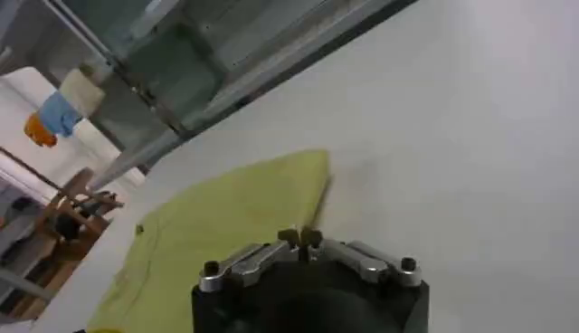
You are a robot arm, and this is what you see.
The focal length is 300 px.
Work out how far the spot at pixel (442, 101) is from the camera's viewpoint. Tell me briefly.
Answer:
Roughly 10 in.
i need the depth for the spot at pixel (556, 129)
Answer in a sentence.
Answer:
That's 7 in.
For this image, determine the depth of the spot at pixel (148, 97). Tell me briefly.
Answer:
About 42 in from the camera.
